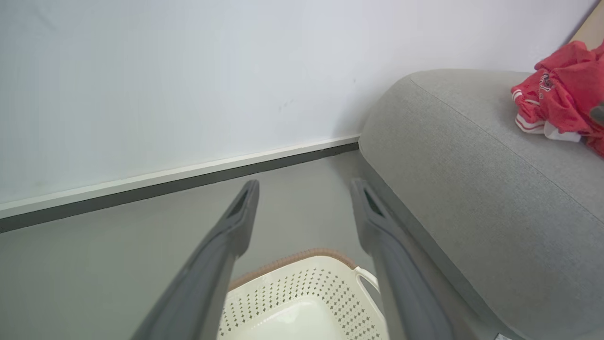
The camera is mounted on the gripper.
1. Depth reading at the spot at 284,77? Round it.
47 cm or so.
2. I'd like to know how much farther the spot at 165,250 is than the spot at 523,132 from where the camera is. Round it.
Approximately 8 cm.
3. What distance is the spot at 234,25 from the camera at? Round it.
That's 36 cm.
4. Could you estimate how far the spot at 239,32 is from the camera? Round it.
Depth: 37 cm.
